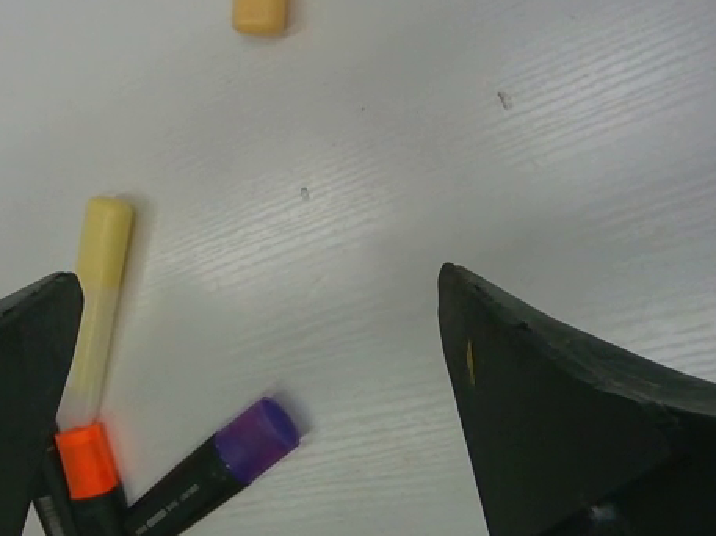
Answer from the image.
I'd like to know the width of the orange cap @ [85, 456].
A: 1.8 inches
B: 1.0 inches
B: 1.0 inches
